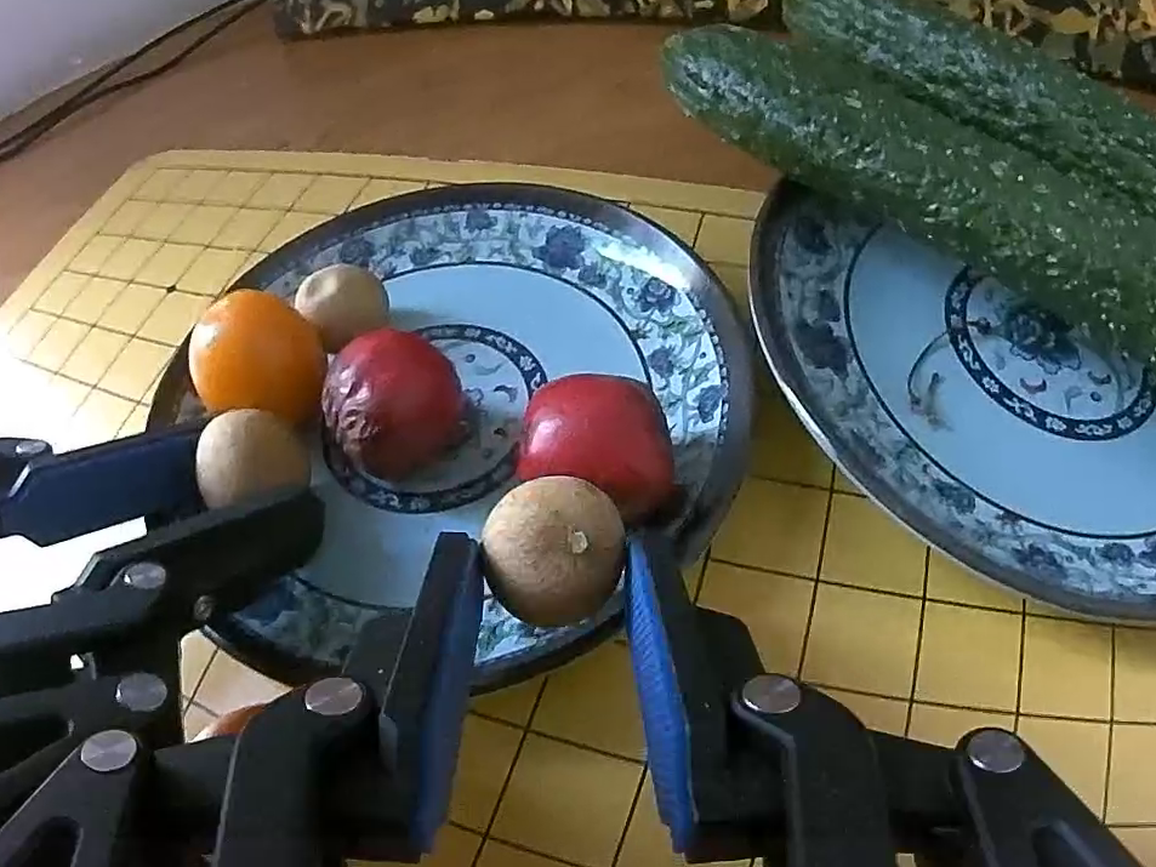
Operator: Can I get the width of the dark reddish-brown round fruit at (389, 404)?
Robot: 29mm
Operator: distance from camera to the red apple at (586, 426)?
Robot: 132mm
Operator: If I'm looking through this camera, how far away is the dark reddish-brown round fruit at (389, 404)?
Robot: 145mm
